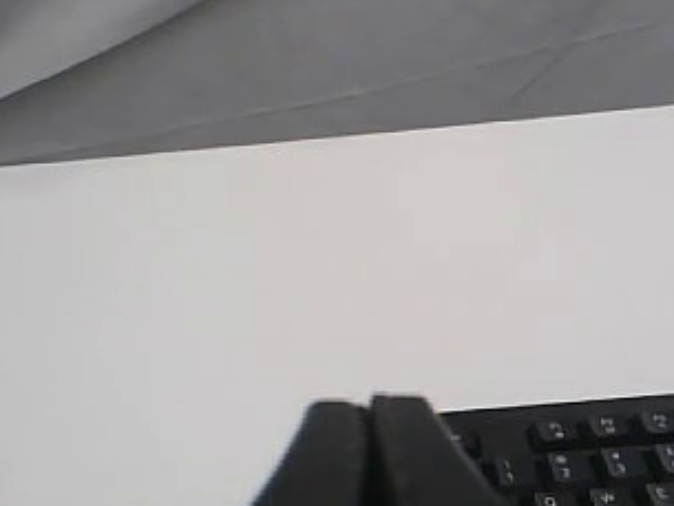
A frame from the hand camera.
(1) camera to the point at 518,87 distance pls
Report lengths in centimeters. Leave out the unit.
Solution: 105.3
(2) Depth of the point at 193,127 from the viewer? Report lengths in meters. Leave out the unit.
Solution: 1.017
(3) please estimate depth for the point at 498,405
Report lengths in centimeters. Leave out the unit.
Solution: 43.1
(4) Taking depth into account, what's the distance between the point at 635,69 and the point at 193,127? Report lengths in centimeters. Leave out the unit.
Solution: 43.4
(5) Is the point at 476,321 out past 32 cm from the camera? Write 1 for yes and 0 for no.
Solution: 1
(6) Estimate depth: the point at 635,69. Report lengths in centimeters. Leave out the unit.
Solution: 106.1
